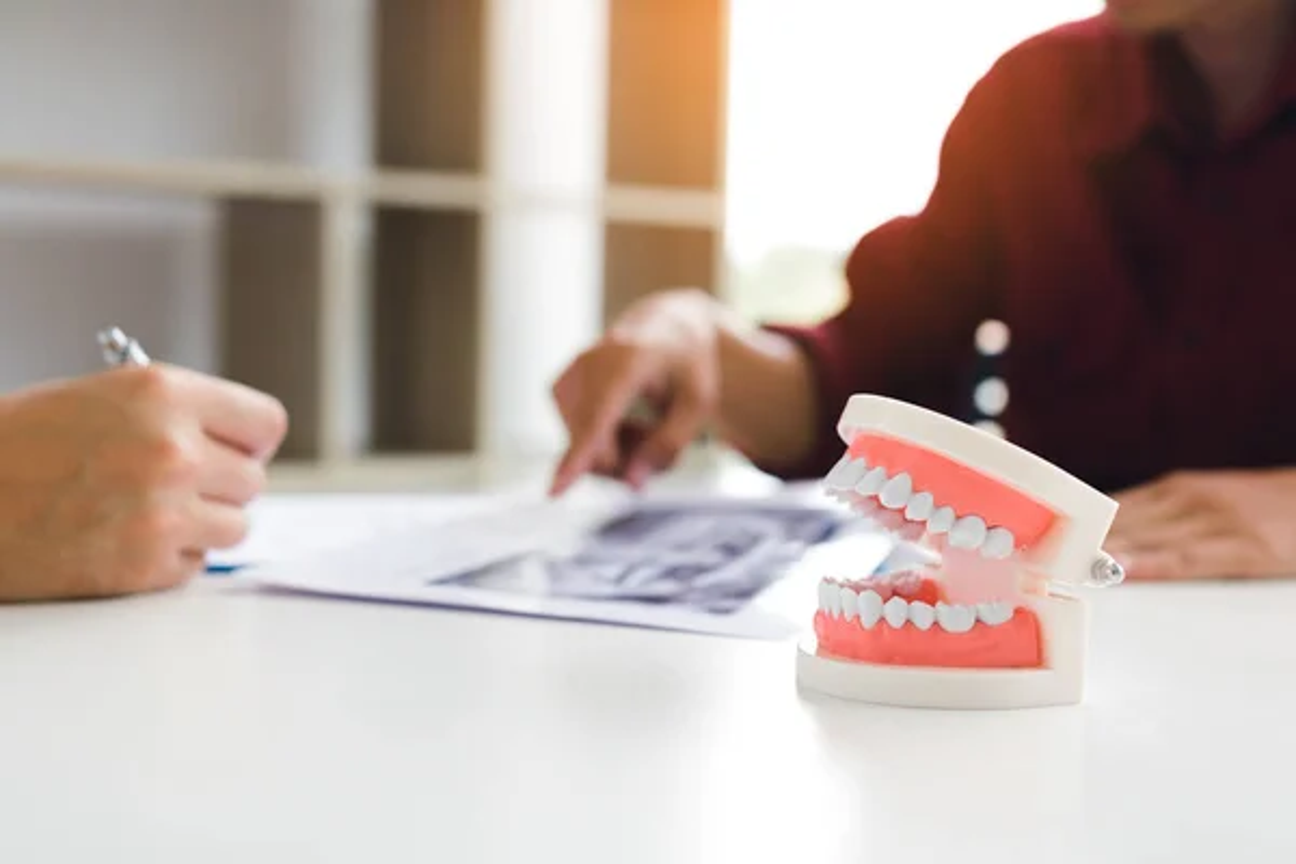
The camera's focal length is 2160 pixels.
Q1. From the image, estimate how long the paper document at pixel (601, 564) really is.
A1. About 22.9cm.

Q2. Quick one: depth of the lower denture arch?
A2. About 59.3cm.

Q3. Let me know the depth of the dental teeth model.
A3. About 60.3cm.

